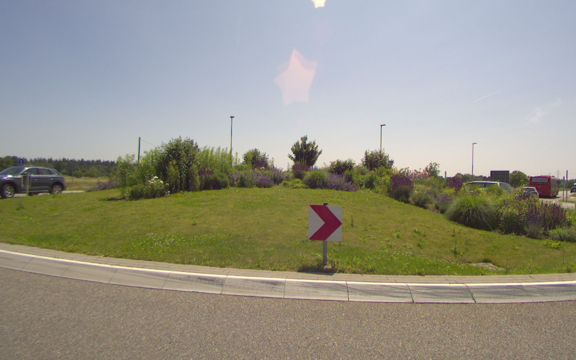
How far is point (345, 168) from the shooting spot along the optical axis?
13698mm

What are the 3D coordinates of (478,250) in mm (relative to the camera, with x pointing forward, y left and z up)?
(7188, -3878, -1382)

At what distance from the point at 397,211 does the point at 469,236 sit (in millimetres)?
1971

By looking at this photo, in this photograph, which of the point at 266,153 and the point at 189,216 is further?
the point at 266,153

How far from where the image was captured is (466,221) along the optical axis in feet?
28.9

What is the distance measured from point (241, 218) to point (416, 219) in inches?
169

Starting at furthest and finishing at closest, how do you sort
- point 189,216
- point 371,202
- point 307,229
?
1. point 371,202
2. point 189,216
3. point 307,229

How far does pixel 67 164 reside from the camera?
117 feet

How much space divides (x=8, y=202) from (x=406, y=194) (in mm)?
13262

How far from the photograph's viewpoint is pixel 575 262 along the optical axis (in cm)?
578

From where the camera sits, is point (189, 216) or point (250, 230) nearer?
point (250, 230)

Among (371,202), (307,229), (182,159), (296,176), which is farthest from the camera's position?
(296,176)

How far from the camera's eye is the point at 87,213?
877 centimetres

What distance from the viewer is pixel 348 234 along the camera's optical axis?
7040 millimetres

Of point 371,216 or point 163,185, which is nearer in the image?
point 371,216

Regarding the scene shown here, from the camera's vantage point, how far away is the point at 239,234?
6.78 meters

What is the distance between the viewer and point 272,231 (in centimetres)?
706

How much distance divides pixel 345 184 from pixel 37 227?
9.29 meters

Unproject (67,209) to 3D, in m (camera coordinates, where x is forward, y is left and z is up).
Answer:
(9.38, 5.90, -0.76)

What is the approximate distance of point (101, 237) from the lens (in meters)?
6.34

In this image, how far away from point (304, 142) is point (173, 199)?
118 feet

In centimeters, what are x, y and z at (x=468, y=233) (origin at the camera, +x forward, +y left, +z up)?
(795, -409, -115)

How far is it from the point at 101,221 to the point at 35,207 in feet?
12.2
